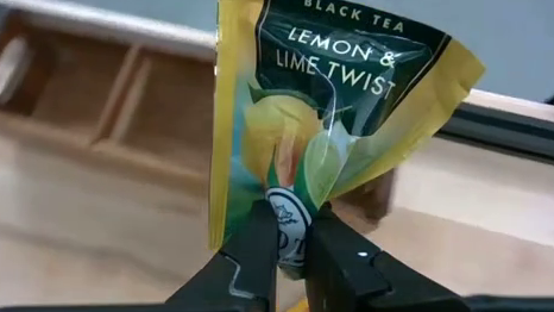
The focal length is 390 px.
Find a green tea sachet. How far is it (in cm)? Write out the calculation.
Pixel: (346, 80)
Edge pixels: (285, 270), (356, 4)
Span in the image = √((356 - 285)² + (270 - 4)²) = 275 px
Physical span ≈ 6.8 cm
Distance from the camera = focal length · physical span / span in the image = 390 · 6.8 / 275 = 9.6 cm
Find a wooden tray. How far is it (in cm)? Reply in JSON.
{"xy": [87, 107], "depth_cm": 26.7}
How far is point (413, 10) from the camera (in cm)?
125.3
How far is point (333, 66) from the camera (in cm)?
9.6
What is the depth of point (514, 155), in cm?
24.8
